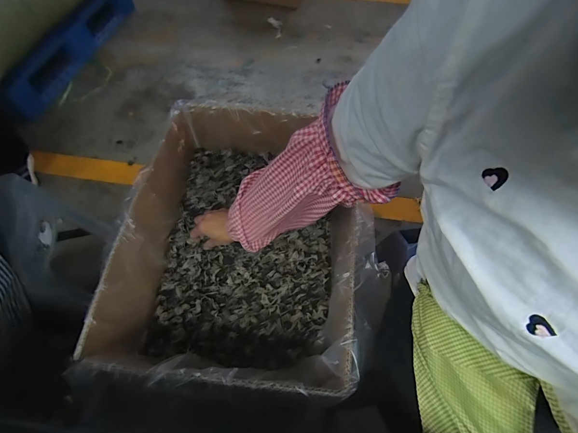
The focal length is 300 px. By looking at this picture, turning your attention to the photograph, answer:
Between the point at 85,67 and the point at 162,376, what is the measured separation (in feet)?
5.354

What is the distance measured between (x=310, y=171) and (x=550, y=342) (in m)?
0.238

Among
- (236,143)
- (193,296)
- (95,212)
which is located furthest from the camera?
(95,212)

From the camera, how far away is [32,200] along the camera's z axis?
0.629 m

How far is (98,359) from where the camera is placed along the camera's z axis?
383mm

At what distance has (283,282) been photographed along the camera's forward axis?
0.601 m

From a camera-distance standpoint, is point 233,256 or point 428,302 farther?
point 233,256

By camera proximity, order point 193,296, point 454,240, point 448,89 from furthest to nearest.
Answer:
point 193,296 > point 454,240 > point 448,89

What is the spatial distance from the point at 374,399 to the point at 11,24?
1.743 m

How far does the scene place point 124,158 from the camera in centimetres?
124.5

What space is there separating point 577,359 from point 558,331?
0.018 m

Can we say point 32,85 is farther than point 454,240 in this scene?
Yes

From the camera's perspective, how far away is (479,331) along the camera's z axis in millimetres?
269

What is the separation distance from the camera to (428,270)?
33.0cm

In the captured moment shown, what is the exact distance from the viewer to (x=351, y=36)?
1624 mm

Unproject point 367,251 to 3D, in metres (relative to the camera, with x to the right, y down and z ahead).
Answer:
(0.121, 0.055, 0.464)

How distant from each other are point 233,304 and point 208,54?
141.8 cm

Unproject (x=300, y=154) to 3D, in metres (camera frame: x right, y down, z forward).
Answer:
(0.014, -0.074, 0.355)

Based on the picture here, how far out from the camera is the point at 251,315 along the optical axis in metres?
0.584

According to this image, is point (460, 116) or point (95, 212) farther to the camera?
point (95, 212)

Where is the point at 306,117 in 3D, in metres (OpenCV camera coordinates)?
(0.035, -0.195, 0.593)

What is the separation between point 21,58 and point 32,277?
3.911 feet

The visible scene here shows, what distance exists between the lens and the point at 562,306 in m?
0.180
